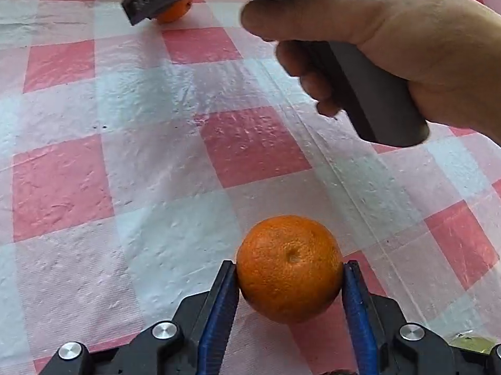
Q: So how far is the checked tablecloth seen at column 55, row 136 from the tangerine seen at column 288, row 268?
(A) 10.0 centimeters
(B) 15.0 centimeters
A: (B) 15.0 centimeters
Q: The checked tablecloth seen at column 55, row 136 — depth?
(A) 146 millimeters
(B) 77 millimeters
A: (A) 146 millimeters
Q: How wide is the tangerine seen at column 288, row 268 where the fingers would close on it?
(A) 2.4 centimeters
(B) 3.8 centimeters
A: (B) 3.8 centimeters
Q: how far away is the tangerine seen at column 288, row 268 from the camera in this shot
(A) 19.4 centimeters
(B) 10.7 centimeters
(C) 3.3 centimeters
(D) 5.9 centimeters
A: (B) 10.7 centimeters
